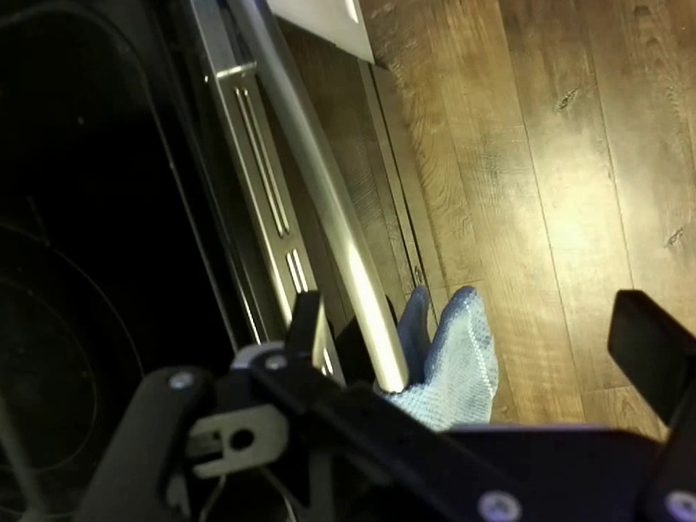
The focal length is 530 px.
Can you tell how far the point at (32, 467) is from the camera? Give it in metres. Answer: 0.397 metres
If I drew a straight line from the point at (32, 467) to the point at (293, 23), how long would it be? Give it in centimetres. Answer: 47.8 centimetres
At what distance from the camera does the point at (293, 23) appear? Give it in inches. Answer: 22.8 inches
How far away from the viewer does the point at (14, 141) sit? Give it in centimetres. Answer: 33.0 centimetres
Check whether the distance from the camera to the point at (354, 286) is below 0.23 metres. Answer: No
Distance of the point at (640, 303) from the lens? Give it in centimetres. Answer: 14.3 centimetres
